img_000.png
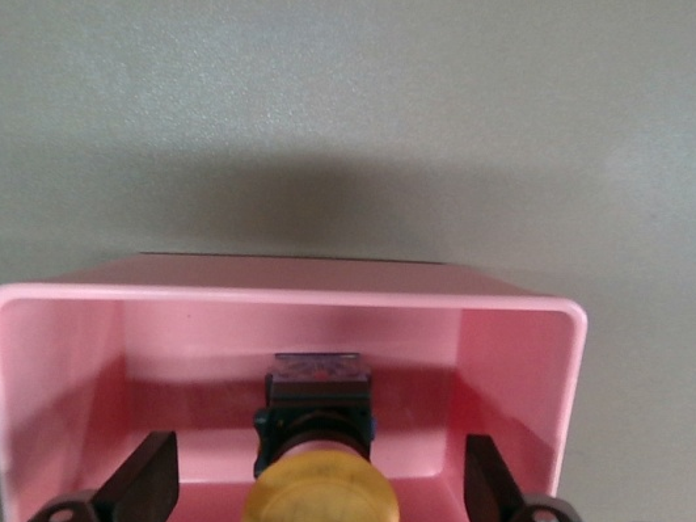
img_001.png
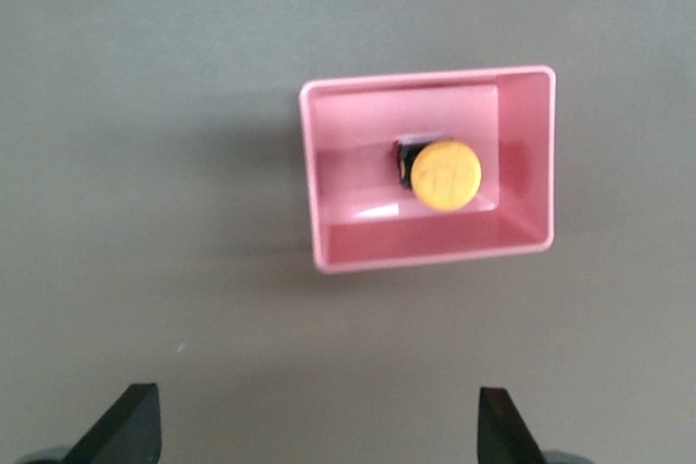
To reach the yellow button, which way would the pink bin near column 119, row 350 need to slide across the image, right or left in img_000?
Right.
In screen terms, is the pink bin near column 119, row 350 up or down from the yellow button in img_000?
Up.
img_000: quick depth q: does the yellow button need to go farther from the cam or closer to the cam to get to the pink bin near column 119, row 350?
Farther.
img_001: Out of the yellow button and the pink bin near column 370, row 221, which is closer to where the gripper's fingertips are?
The yellow button.
